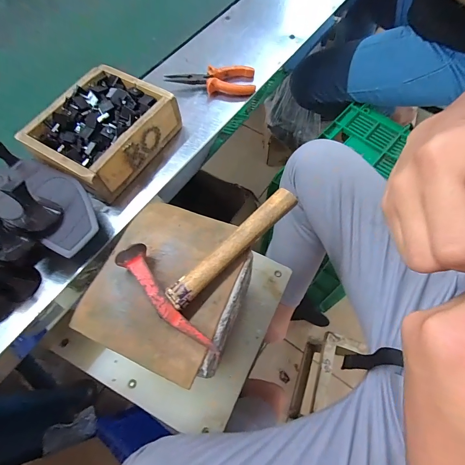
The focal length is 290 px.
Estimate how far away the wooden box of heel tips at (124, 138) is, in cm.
44.3
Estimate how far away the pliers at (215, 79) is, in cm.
51.8
